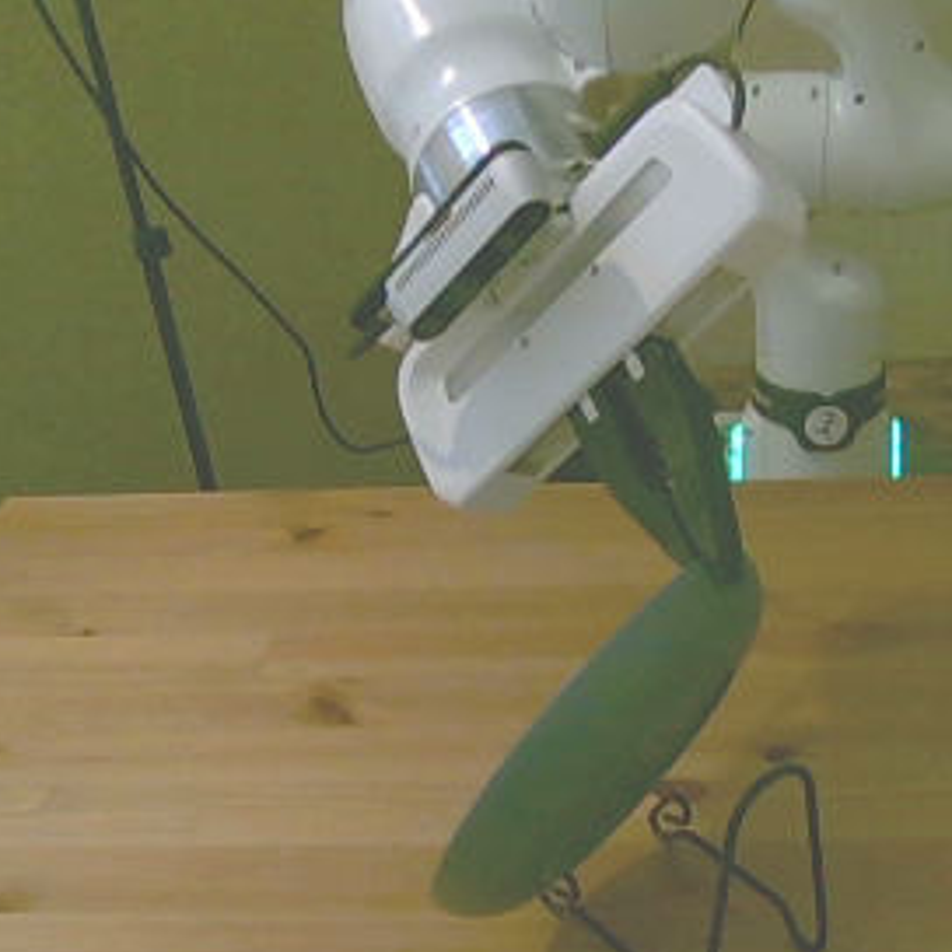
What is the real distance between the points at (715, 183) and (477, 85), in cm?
12.5
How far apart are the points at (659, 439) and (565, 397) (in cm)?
5.1
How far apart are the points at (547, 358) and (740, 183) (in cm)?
10.8
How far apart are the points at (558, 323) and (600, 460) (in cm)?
6.0
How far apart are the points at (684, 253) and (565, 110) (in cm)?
10.2
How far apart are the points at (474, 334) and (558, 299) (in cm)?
5.1
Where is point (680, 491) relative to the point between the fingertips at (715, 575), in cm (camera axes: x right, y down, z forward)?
-1.4, -3.2, -0.2
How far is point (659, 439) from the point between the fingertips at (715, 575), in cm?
5.8
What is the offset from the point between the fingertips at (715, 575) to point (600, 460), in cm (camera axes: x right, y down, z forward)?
-4.5, -4.7, 2.4
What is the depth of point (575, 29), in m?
0.58
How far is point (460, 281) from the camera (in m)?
0.59
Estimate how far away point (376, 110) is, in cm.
60.3
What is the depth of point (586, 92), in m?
0.60
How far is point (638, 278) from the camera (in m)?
0.53
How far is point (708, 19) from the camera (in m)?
0.58
